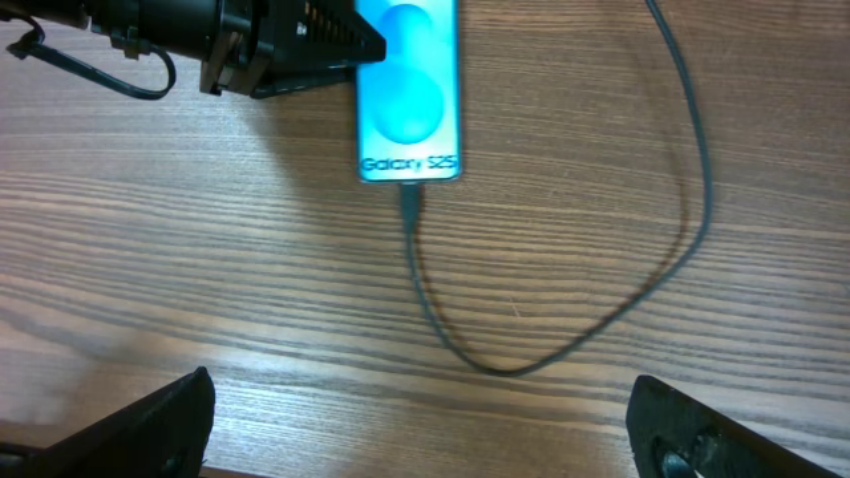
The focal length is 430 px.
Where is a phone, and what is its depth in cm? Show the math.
Pixel: (408, 85)
Endpoints: (358, 91), (460, 89)
Span in pixels = sqrt((460 - 358)^2 + (91 - 89)^2) = 102 px
Actual span ≈ 6.9 cm
Depth = focal length * actual span / span in pixels = 430 * 6.9 / 102 = 29.1 cm
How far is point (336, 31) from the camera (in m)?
0.259
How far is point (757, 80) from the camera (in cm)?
26.7
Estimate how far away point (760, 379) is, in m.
0.273
